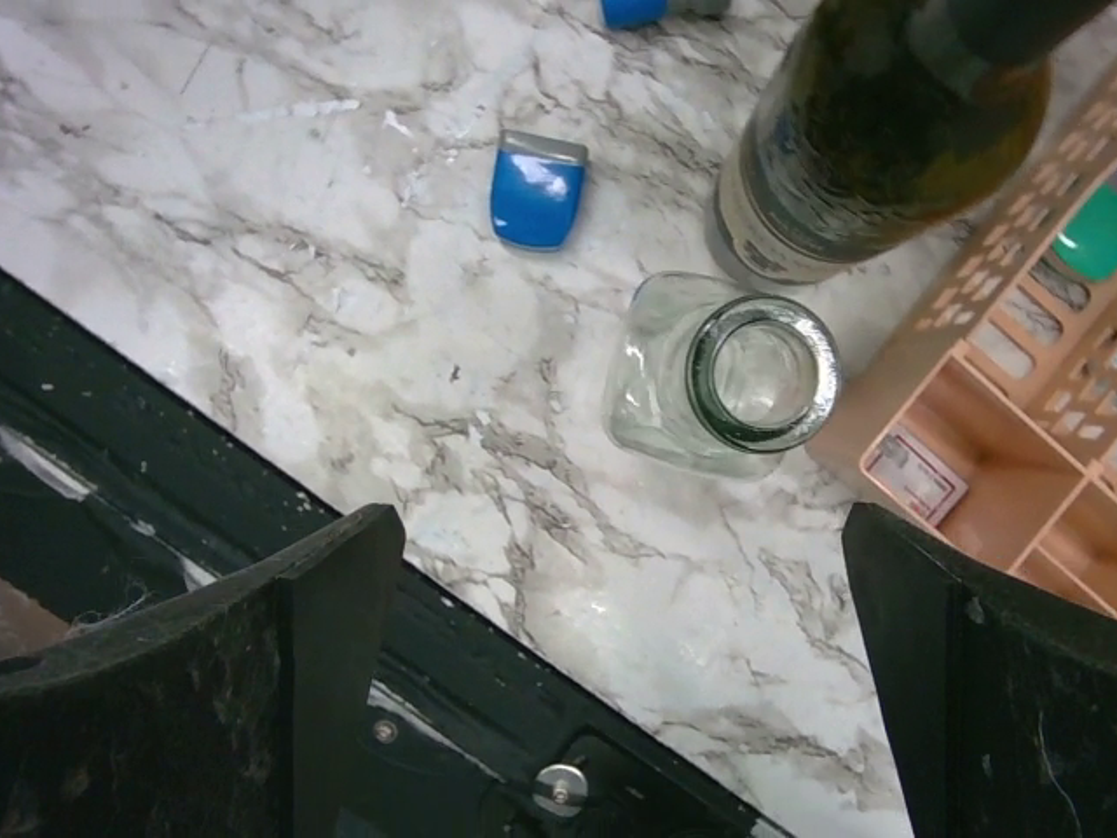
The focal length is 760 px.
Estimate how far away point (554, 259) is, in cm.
38.8
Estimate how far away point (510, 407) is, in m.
0.391
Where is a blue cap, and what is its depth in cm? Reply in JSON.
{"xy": [536, 164], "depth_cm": 36.2}
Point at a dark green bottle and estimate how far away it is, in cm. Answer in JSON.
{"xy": [890, 131], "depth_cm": 19.3}
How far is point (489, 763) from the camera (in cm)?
40.0
